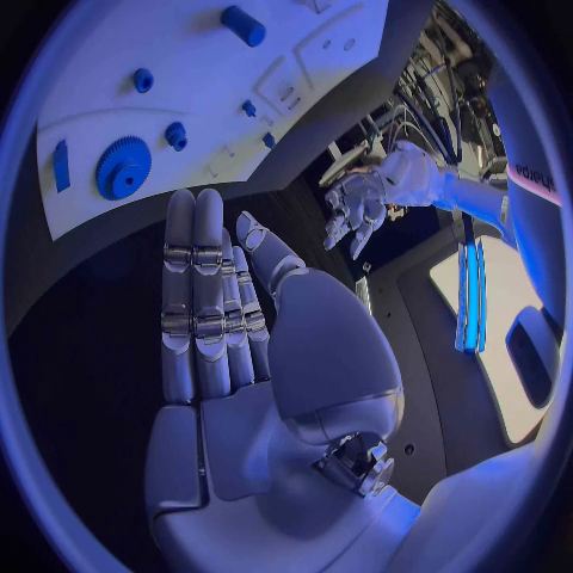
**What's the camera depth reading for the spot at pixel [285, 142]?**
33.9 cm

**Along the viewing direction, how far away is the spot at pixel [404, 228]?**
225.8 cm

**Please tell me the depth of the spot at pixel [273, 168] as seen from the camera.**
44.7 cm

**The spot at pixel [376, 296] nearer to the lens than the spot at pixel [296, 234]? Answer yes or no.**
no

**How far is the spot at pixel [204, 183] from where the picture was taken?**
25.0 cm

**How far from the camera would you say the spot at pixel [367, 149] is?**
117.7 cm

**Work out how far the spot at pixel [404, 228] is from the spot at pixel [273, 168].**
284.8 cm

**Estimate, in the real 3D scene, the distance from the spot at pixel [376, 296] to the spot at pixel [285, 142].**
244.3 cm

